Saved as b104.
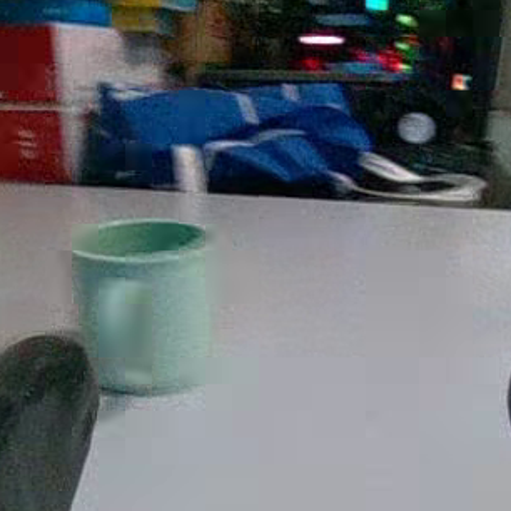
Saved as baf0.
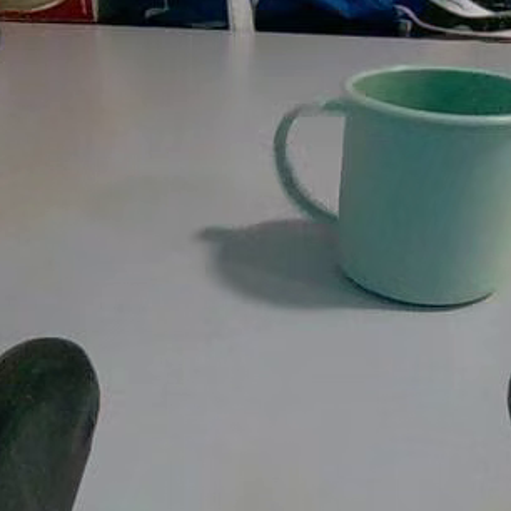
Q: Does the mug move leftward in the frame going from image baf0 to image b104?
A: yes
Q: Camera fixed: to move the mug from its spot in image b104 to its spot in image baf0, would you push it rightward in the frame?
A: yes
